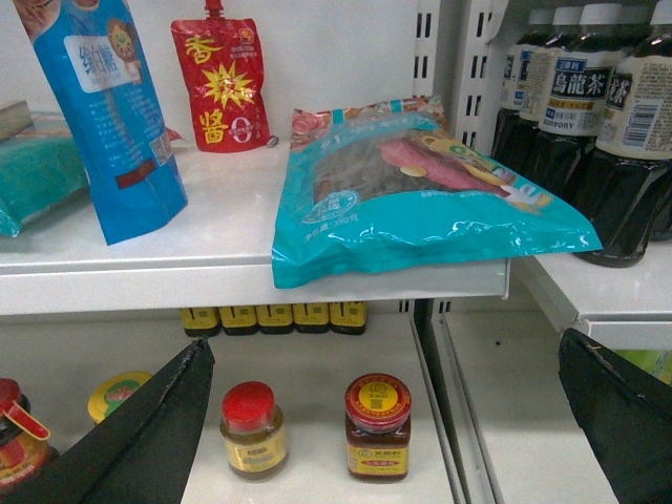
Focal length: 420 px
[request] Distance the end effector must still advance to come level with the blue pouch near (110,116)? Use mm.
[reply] Around 224 mm to go.
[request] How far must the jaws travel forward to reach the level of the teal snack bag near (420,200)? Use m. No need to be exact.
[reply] The teal snack bag near (420,200): 0.19 m.
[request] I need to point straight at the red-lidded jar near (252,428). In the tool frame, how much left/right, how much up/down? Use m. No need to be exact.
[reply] In the tool frame, pointing the fingers straight at the red-lidded jar near (252,428) calls for a shift of 0.10 m left and 0.29 m down.
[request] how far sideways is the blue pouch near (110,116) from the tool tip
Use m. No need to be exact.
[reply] Best guess: 0.17 m left.
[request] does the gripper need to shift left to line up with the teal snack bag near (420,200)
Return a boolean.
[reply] False
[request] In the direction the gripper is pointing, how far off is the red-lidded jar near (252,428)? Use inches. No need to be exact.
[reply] Close to 8 in.
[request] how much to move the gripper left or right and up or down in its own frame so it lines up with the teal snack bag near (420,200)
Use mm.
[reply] It's 44 mm right and 37 mm down in the gripper's frame.
